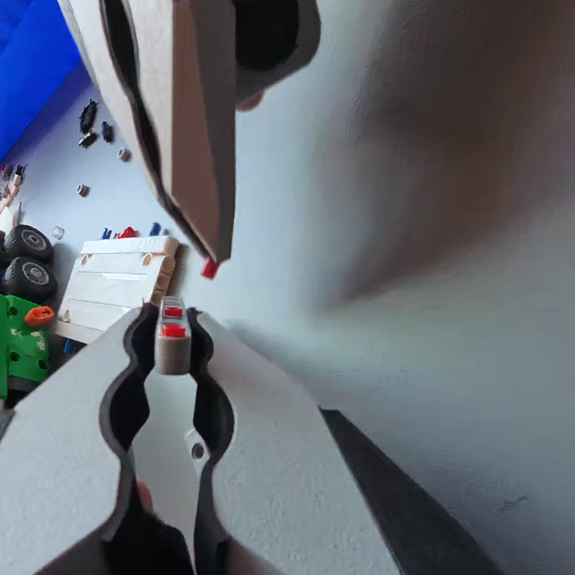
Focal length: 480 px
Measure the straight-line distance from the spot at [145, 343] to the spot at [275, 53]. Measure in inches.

Approximately 3.4 in

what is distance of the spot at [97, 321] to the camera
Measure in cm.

Approximately 22.4 cm

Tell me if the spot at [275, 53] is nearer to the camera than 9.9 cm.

No

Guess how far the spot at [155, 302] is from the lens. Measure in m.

Approximately 0.205 m

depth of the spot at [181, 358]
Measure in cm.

Approximately 10.6 cm

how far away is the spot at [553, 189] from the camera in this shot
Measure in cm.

Approximately 13.1 cm

